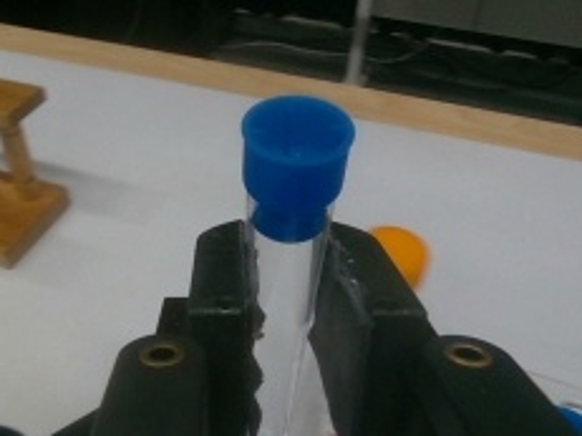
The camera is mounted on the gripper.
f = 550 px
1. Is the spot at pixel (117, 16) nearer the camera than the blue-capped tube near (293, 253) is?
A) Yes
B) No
B
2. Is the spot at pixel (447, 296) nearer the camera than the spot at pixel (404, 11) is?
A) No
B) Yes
B
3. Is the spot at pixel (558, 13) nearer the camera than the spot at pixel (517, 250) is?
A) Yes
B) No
B
